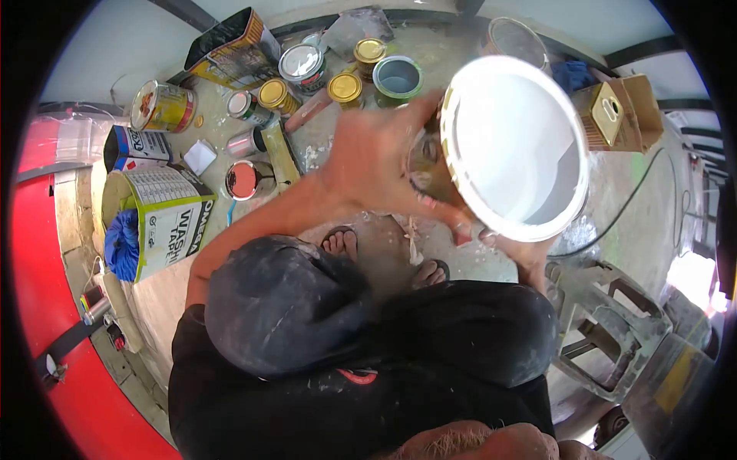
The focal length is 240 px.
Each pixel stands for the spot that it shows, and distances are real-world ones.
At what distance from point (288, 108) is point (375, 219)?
0.361 metres

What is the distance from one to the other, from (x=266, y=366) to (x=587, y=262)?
1.063 m

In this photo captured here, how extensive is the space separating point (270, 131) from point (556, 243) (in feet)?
3.122

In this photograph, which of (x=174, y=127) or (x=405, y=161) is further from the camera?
(x=174, y=127)

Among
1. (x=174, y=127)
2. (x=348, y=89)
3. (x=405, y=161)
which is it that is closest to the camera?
(x=405, y=161)

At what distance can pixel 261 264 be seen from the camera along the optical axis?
175 mm

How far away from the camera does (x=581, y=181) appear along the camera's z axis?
0.156 metres

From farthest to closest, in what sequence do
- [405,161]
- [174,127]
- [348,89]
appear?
[174,127]
[348,89]
[405,161]

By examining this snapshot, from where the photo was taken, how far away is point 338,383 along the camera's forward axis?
20.0 centimetres

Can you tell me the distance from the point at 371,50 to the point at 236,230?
44.6 centimetres

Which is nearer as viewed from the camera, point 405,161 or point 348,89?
point 405,161

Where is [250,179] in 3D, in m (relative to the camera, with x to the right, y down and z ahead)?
(-0.291, -0.141, 0.487)

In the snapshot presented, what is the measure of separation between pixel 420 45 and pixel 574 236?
79.8cm

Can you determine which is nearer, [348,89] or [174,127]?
[348,89]

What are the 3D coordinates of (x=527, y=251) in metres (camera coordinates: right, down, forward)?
(0.181, 0.014, 0.237)

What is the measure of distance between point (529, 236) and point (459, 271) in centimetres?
51.1

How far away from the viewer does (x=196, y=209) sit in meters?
0.507

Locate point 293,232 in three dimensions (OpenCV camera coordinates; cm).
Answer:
(-8.5, -0.7, 24.0)

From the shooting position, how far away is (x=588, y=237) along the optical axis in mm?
621

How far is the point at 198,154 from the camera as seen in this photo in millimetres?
529

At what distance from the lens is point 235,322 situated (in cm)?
14.8

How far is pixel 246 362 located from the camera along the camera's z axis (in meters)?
0.151

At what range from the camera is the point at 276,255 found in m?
0.190
